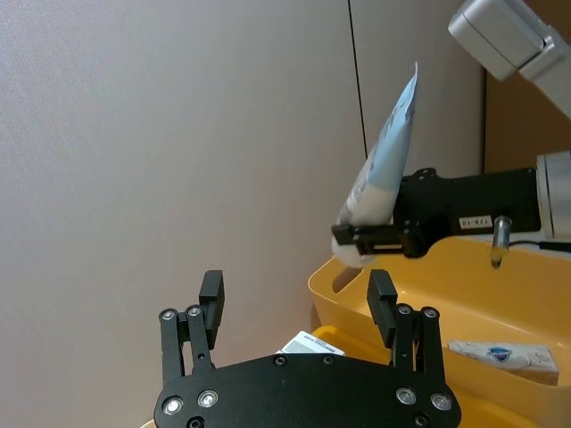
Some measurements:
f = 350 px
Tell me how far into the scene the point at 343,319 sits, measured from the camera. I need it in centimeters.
43.0 cm.
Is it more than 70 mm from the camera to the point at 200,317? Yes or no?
Yes.
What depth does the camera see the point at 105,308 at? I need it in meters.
0.319 m.
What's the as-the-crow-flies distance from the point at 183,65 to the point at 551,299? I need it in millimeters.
505 mm.
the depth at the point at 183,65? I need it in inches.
12.9 in.
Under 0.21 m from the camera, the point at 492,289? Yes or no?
No.
